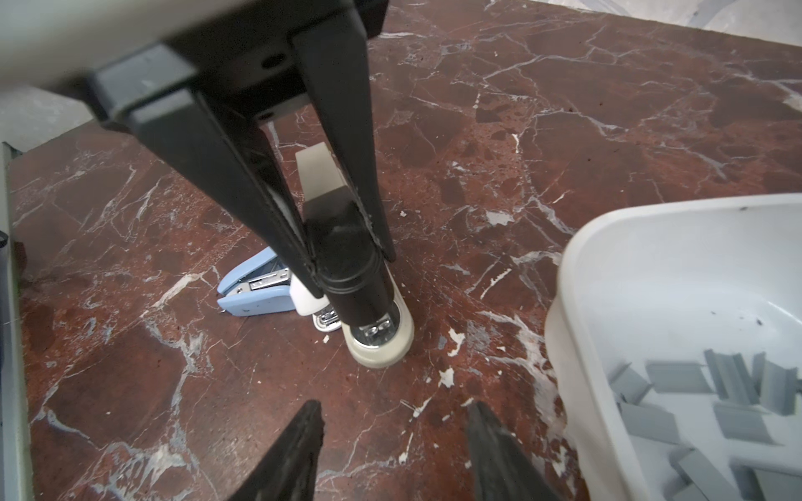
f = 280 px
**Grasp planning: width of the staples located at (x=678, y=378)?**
1.6 centimetres

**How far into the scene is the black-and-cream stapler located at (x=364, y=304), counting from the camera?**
10.8 centimetres

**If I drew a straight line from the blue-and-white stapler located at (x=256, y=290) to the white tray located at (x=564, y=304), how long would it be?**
18.1 centimetres

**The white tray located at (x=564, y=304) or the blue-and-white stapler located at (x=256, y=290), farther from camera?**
The blue-and-white stapler

